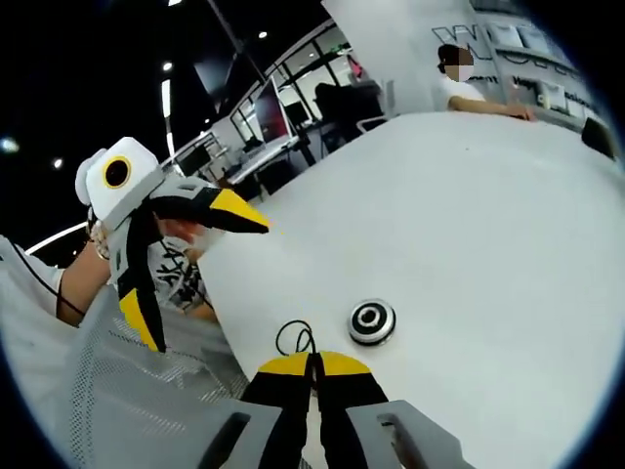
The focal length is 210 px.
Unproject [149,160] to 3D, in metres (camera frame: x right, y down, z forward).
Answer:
(-0.147, -0.079, 0.128)

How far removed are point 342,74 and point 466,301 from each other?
354.0 cm

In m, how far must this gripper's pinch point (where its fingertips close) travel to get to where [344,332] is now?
0.07

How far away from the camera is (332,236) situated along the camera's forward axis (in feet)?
1.03

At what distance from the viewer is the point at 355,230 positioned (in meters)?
0.30

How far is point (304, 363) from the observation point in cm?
8.6

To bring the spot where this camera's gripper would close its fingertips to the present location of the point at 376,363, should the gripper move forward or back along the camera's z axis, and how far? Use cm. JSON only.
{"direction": "forward", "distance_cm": 2.5}

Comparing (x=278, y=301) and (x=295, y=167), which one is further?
(x=295, y=167)

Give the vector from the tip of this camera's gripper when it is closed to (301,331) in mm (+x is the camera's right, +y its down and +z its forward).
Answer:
(-18, 26, 83)

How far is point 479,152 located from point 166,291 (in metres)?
0.89

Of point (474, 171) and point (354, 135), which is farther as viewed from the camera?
point (354, 135)

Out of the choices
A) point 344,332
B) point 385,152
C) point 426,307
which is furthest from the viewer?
point 385,152

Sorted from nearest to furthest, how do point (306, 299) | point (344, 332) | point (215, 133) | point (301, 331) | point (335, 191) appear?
point (344, 332), point (301, 331), point (306, 299), point (335, 191), point (215, 133)

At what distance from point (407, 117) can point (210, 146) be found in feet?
14.77

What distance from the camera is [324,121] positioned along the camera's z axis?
177.5 centimetres

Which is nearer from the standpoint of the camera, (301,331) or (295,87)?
(301,331)

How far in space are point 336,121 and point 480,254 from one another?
2.01 meters

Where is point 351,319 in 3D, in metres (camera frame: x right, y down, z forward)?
(0.033, 0.062, 0.176)

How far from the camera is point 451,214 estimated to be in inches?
9.27

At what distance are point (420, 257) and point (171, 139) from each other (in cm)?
493.2

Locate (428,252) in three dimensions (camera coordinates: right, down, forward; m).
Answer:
(0.130, 0.004, 0.211)

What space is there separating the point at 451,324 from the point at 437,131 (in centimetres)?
64.6

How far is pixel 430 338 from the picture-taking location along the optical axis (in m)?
0.14

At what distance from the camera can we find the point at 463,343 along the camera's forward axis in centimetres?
12.4

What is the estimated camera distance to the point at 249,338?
0.753ft

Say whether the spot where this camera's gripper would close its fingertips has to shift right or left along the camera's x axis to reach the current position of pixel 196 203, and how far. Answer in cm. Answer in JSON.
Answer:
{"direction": "left", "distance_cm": 9.3}

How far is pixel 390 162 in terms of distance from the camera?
43.8cm
